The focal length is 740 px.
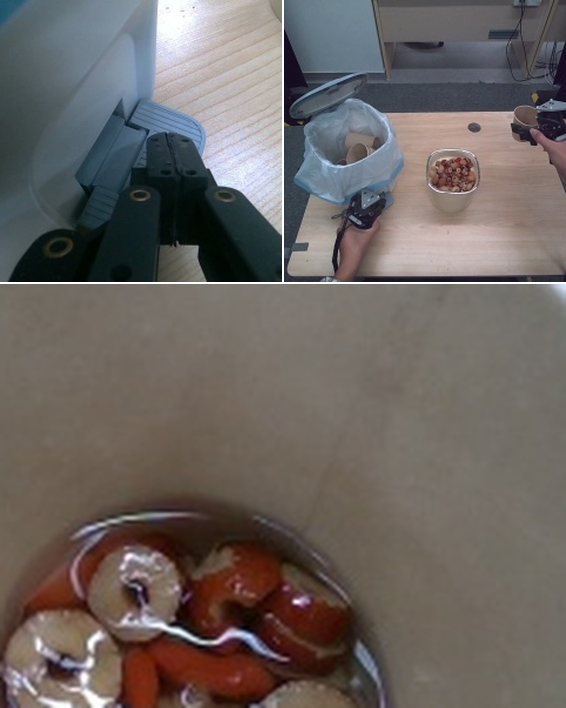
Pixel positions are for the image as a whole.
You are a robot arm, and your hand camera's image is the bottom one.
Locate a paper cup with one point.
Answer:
(261, 487)

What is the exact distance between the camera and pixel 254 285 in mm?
107

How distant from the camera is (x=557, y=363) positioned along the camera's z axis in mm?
87

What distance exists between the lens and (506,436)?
95 mm

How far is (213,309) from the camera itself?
0.366ft

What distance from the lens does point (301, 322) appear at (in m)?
0.112
